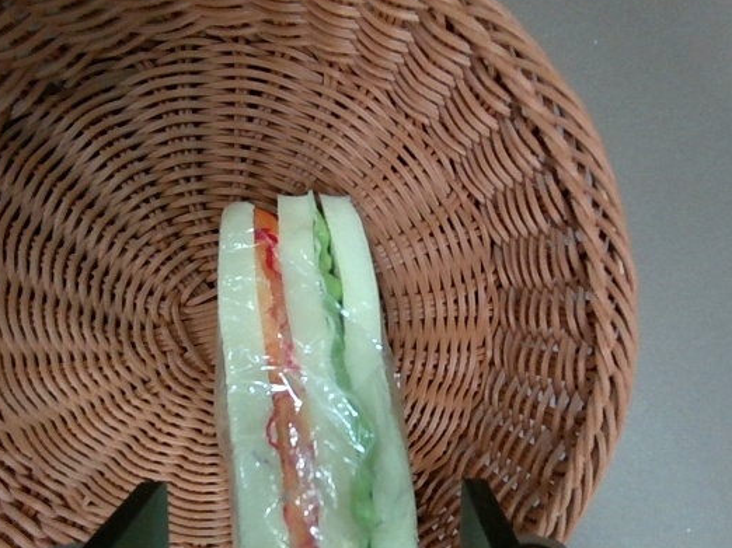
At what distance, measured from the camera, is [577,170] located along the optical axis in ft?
0.563

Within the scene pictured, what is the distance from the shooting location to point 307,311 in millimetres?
172

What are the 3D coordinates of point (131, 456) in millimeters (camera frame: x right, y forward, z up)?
(-98, 231, -76)

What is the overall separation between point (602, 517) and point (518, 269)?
0.144 meters

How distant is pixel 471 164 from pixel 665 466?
17.9 centimetres

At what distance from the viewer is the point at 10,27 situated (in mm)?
182

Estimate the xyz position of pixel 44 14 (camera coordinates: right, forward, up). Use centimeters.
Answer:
(-10.5, 18.1, 8.5)

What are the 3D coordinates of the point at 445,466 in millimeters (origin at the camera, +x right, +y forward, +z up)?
(35, 234, -84)

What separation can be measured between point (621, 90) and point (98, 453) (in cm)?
26.6

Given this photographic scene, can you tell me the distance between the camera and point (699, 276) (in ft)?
0.783

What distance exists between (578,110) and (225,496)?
0.661 ft

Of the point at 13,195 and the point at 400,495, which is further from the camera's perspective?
the point at 13,195

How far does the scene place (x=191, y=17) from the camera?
190mm

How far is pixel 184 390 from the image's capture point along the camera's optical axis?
0.225 meters

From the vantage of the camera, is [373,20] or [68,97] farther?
[68,97]

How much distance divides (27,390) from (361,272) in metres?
0.148

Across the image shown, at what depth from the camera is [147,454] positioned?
9.09 inches

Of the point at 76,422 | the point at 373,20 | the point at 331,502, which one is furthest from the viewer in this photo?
the point at 76,422

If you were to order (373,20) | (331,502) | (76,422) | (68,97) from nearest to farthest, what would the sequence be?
1. (331,502)
2. (373,20)
3. (68,97)
4. (76,422)

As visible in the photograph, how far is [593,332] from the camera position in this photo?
0.182 m

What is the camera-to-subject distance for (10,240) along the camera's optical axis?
0.698 feet

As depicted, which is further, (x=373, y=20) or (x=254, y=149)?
(x=254, y=149)

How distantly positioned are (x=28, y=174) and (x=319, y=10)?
12.5cm
